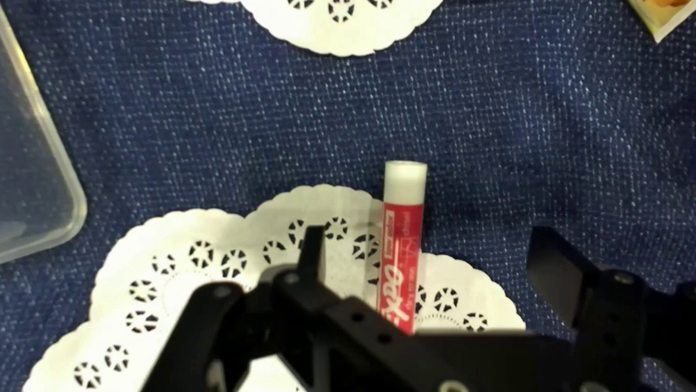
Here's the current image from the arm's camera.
[request] Range to the spot at [33, 25], in inches?
[reply] 6.7
[request] Which is nearer to us in this shot, the marker at [403, 234] or the spot at [419, 366]?
[reply] spot at [419, 366]
[request] please estimate depth for the spot at [529, 301]
Give it in inches.
[reply] 7.7
[request] Tell me if the spot at [606, 149] is farther away than the spot at [614, 365].
[reply] Yes.
[request] please estimate depth for the spot at [641, 263]
Give it in inches.
[reply] 7.6
[request] From the spot at [606, 149], how far is the marker at [403, 234], in inches?
[reply] 4.0
[request] Give the depth of the spot at [279, 263] relative to the camera. Give it in inches.
[reply] 7.4
